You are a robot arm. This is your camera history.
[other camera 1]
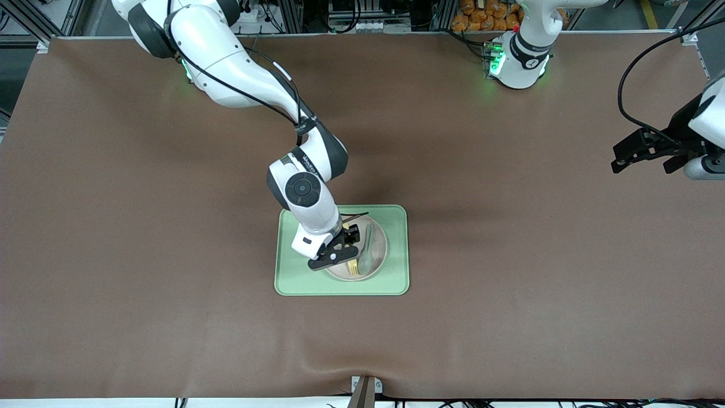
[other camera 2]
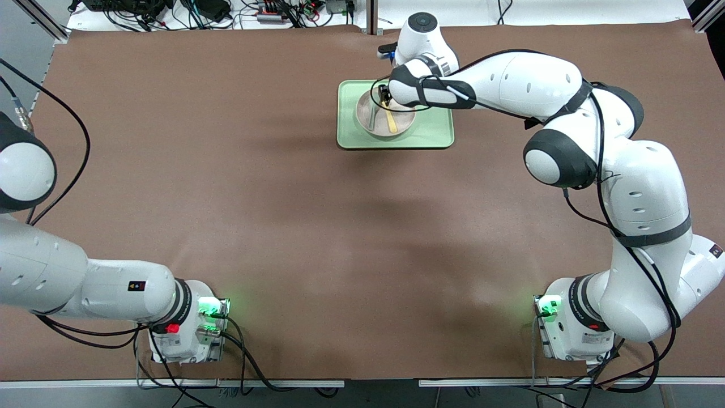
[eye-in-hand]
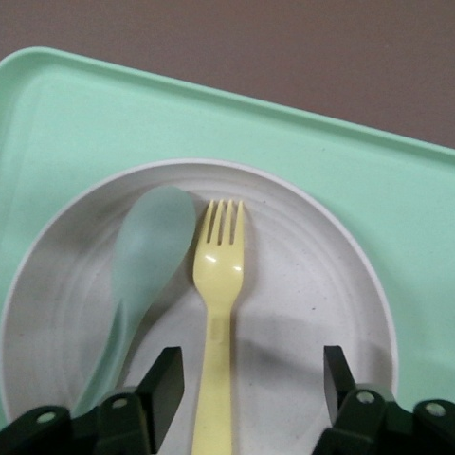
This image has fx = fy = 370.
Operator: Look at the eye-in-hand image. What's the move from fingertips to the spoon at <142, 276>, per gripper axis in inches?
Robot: The move is 2.2 inches left, 1.4 inches up and 0.8 inches forward.
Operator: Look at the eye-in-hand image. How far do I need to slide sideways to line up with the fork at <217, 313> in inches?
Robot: I'd say 0.8 inches left.
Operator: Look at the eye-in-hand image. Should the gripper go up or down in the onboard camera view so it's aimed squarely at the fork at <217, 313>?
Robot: Up, as the camera sees it.
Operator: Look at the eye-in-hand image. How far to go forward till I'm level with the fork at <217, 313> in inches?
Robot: 1.2 inches more.
